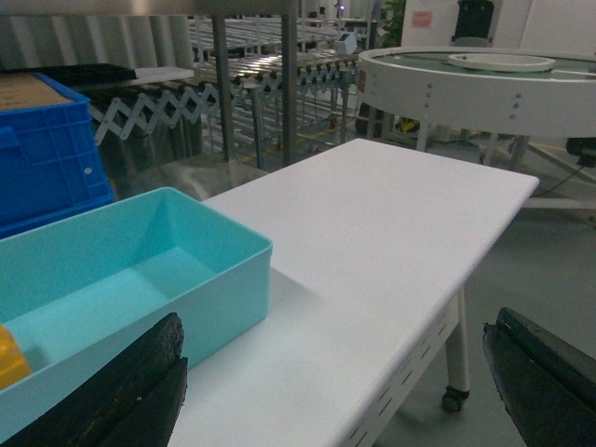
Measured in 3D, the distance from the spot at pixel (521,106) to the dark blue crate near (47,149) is 172 cm.
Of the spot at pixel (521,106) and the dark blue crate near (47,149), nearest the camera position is the dark blue crate near (47,149).
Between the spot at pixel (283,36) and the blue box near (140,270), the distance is 97 cm.
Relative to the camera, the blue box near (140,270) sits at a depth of 55 cm.
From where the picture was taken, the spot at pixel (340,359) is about 40 cm away.
